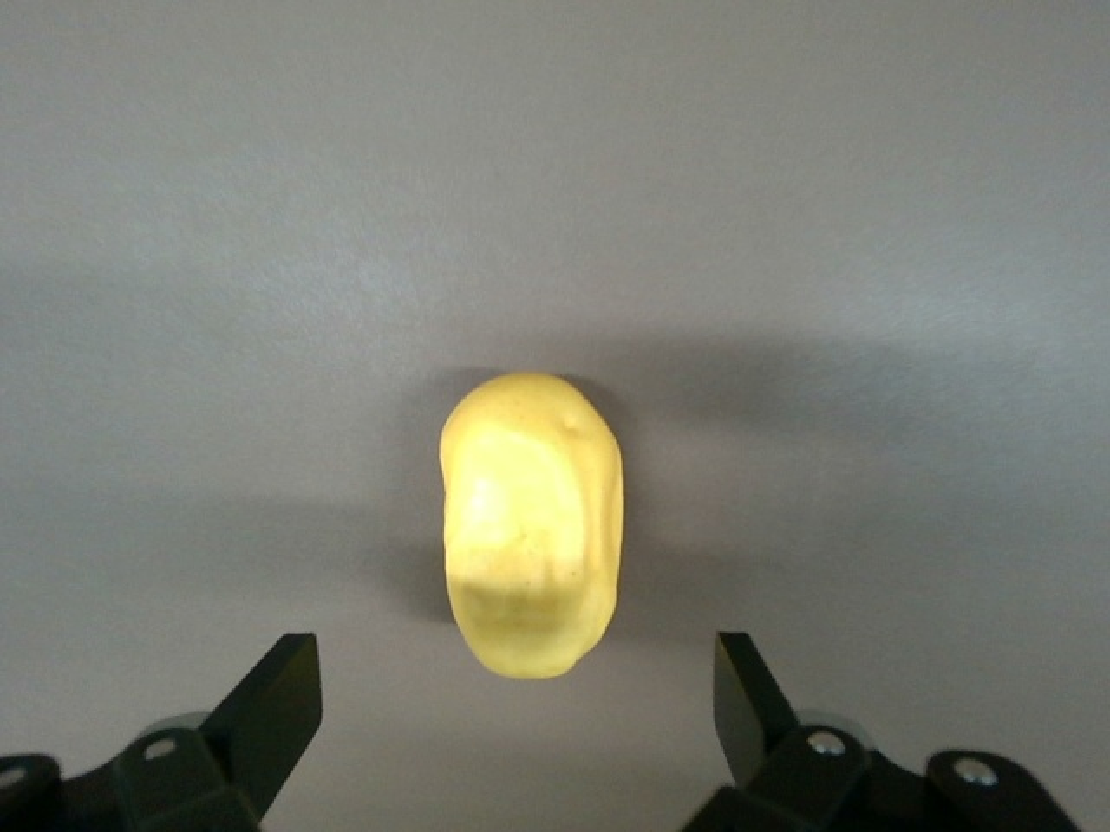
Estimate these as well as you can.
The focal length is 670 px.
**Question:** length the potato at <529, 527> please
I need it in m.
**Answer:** 0.088

